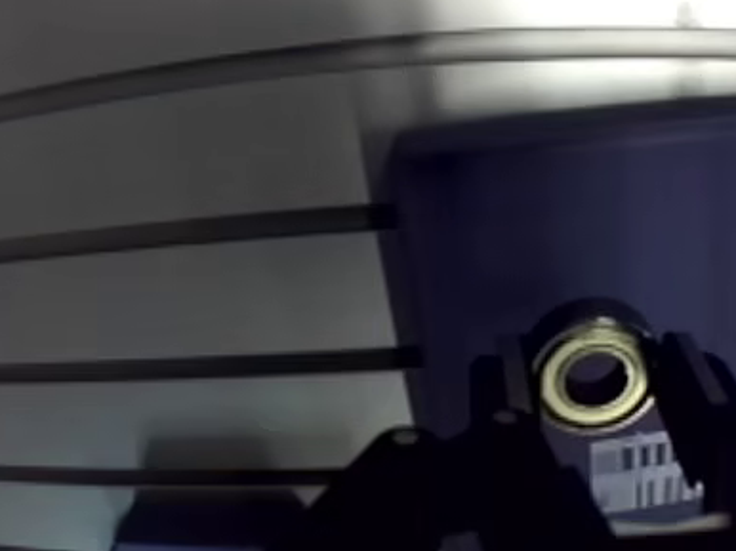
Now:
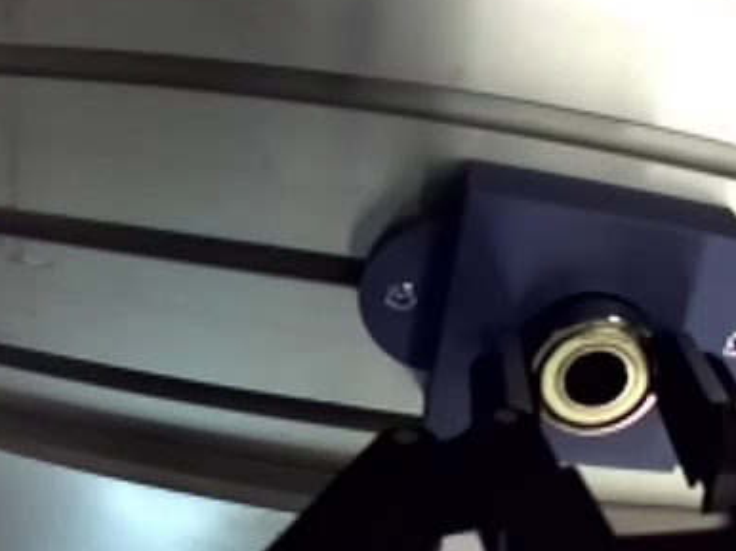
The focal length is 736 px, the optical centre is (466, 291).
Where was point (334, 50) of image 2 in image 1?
[40, 458]
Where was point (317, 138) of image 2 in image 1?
[57, 500]
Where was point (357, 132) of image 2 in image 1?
[73, 496]
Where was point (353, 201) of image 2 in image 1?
[90, 529]
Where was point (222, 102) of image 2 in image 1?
[5, 486]
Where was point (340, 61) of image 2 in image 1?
[46, 463]
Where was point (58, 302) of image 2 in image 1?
out of view
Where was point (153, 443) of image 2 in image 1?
out of view
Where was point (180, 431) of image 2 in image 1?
out of view
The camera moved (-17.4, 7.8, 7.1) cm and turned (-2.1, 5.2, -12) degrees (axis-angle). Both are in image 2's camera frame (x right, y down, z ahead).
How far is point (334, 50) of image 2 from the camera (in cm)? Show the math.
Match in image 1: (40, 458)
Lens distortion: too large to triangulate
Estimated depth ≈ 17.1 cm
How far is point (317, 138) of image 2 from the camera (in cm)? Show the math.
Match in image 1: (57, 500)
Lens distortion: too large to triangulate
Estimated depth ≈ 18.2 cm
